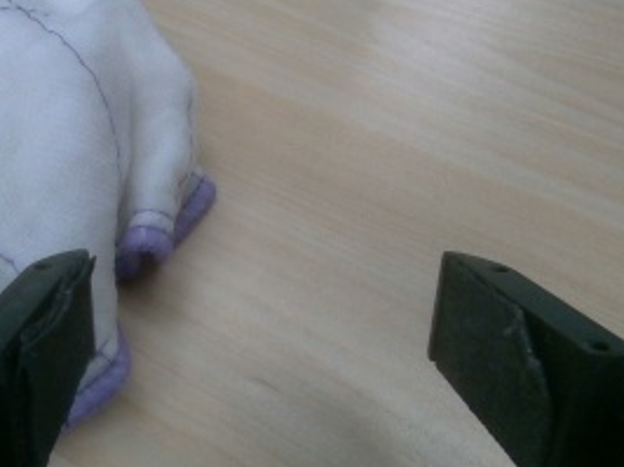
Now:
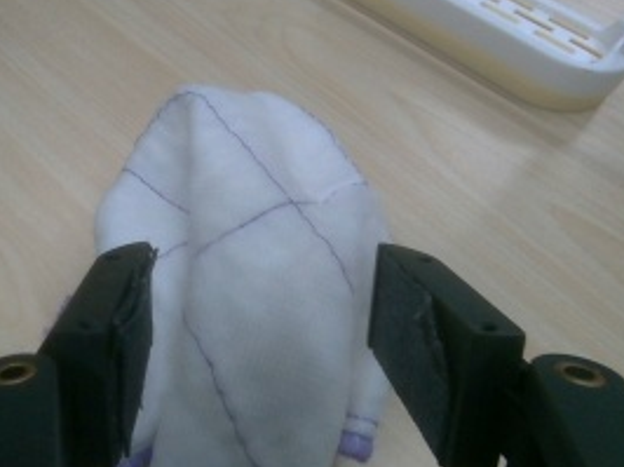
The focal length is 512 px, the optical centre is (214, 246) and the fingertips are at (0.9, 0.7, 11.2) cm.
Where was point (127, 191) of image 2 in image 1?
out of view
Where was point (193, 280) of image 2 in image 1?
out of view
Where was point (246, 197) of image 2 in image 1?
out of view
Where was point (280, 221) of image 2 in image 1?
out of view
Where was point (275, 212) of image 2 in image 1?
out of view
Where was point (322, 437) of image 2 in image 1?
[77, 217]
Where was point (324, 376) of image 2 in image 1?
[69, 150]
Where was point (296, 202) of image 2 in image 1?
[27, 10]
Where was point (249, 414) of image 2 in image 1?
out of view
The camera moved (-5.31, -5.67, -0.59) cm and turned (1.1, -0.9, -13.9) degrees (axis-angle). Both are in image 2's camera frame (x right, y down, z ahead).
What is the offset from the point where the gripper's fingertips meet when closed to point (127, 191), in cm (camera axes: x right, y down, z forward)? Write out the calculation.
Match in image 1: out of view, so can't triangulate
Depth by eye ≈ 15.2 cm
Right of the camera = (x - centre x) × depth / focal length = (127 - 214) × 15.2 / 512 = -2.6 cm
Down from the camera = (y - centre y) × depth / focal length = (191 - 246) × 15.2 / 512 = -1.6 cm
From the fingertips = (right, down, depth) - fingertips = (-2.6, -1.6, 15.2) - (0.9, 0.7, 11.2) = (-3.5, -2.3, 4.0) cm
Between the fingers? no
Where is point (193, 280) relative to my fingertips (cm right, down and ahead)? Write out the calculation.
Match in image 1: out of view, so can't triangulate
Depth by eye ≈ 12.4 cm
Right of the camera = (x - centre x) × depth / focal length = (193 - 214) × 12.4 / 512 = -0.5 cm
Down from the camera = (y - centre y) × depth / focal length = (280 - 246) × 12.4 / 512 = 0.8 cm
From the fingertips = (right, down, depth) - fingertips = (-0.5, 0.8, 12.4) - (0.9, 0.7, 11.2) = (-1.4, 0.1, 1.2) cm
Between the fingers? maybe
